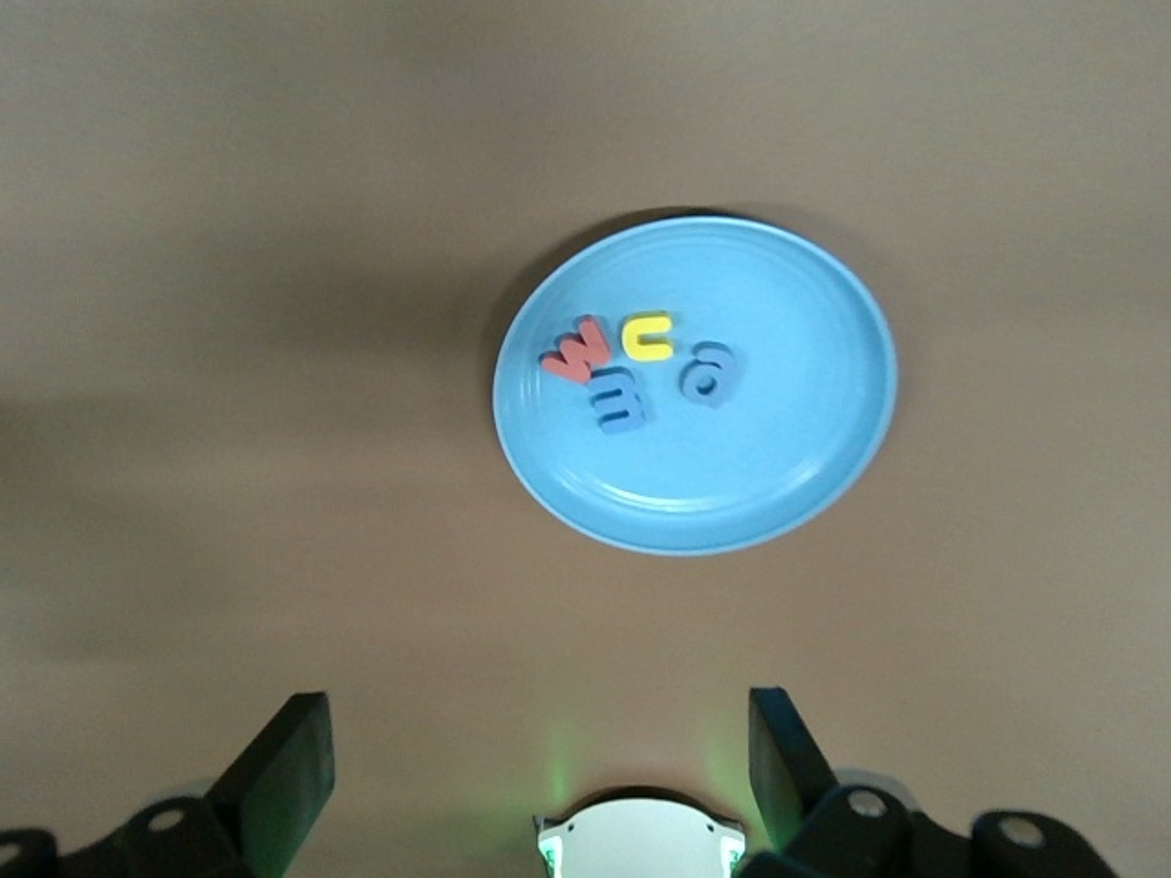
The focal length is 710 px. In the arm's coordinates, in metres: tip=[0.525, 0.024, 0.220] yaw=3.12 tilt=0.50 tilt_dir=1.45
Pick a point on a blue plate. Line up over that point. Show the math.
Blue plate: at (701, 439)
Where the gripper would land: (586, 304)
Offset right in the image ≈ 0.063 m
Offset up in the image ≈ -0.079 m
Image right, in the arm's axes = (cos(yaw), sin(yaw)) = (cos(3.12), sin(3.12)) = (-1.000, 0.022)
Image up, in the arm's axes = (-sin(yaw), cos(yaw)) = (-0.022, -1.000)
Move = offset right × image right + offset up × image up = 0.063 × (-1.000, 0.022) + (-0.079) × (-0.022, -1.000) = (-0.061, 0.080) m
New position = tip + move = (0.525, 0.024) + (-0.061, 0.080) = (0.464, 0.104) m
Distance to move = √((-0.061)² + 0.080²) = 0.101 m
Lined up before moving (within 0.02 m)? 0.101 ≥ 0.02, so no
